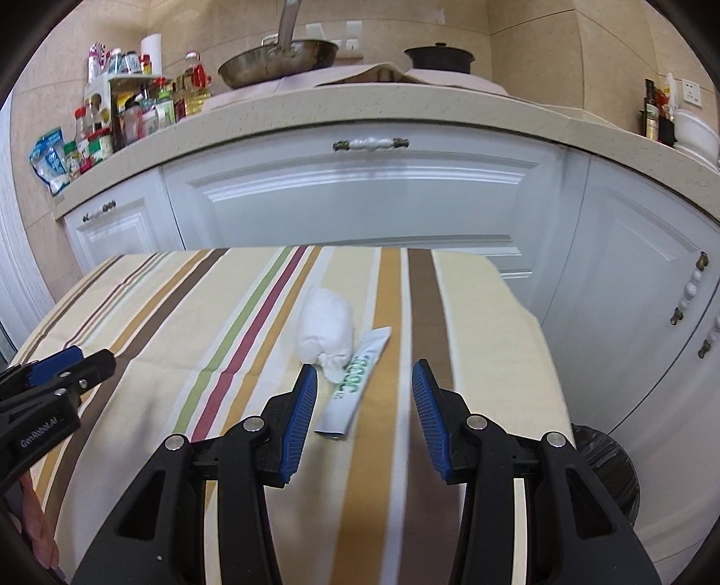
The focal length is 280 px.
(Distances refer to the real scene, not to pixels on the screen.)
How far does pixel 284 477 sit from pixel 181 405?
0.158 meters

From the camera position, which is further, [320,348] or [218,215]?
[218,215]

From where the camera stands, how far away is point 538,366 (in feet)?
0.595

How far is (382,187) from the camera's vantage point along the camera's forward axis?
45.0 centimetres

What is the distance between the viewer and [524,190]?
1.506 ft

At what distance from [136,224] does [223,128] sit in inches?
11.35

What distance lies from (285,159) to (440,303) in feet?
1.138

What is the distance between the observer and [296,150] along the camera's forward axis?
0.393m

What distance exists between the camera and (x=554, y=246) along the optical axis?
524mm

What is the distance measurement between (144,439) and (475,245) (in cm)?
60.8

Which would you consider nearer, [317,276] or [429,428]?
[429,428]

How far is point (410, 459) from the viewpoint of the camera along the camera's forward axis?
5.42 inches

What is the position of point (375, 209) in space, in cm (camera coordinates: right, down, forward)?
(2.0, -16.5, 47.4)

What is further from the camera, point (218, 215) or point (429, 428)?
point (218, 215)

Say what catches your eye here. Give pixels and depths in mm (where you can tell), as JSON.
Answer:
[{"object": "pan", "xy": [278, 56]}, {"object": "white wrapper", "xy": [353, 383], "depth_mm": 171}, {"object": "crumpled tissue", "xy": [324, 331], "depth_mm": 184}, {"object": "bin", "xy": [608, 464]}, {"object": "cabinets", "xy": [360, 198], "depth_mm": 459}, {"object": "striped table", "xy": [134, 324], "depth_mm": 243}]

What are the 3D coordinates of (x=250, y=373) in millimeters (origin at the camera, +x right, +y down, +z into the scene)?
(-86, 54, 193)

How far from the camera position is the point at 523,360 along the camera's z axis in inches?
7.42

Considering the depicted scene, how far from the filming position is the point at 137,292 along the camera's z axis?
0.301 meters
